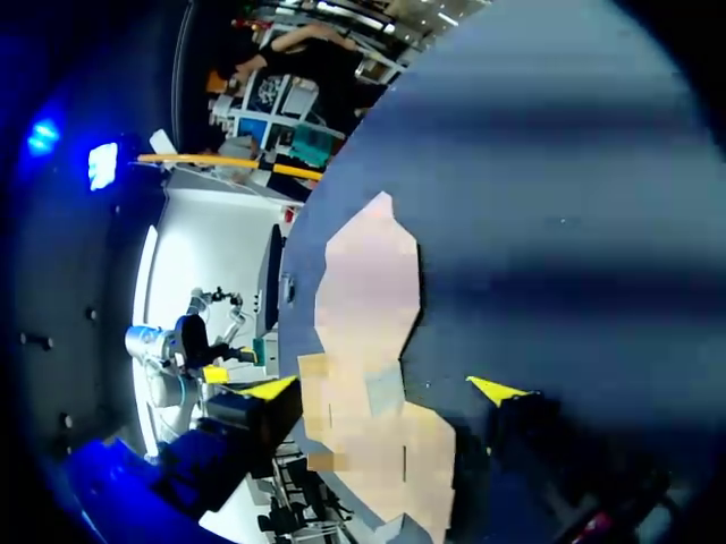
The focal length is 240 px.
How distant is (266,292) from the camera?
133.8cm

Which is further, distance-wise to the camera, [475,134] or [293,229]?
[293,229]

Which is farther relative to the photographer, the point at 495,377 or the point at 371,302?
the point at 371,302

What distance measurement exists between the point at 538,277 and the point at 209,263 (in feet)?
11.815

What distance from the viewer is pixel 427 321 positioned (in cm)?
19.0

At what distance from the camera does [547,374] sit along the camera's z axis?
0.332ft

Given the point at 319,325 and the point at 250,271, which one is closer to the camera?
the point at 319,325

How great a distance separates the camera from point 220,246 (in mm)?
2831

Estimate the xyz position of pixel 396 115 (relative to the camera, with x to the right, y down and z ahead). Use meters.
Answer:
(0.023, -0.239, 0.258)

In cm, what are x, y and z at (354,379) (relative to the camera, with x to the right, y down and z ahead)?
(-3.2, 11.1, 28.4)

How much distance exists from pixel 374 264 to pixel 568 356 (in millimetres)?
210

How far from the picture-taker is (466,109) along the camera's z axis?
15.7cm

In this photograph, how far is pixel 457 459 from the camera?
0.140 metres

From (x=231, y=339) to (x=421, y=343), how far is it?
2349 millimetres

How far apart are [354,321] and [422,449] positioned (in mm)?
173

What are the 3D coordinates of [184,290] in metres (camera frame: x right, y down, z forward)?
(-2.658, -0.003, 2.430)

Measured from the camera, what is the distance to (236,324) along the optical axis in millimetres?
1929

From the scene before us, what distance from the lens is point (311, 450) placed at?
44.2 cm

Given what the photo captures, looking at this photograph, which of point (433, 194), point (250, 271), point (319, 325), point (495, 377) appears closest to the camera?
point (495, 377)

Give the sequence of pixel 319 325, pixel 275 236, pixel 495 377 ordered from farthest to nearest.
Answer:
pixel 275 236, pixel 319 325, pixel 495 377

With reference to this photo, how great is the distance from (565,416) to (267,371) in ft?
9.873

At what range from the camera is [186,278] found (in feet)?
8.107

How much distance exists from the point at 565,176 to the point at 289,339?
0.673 meters
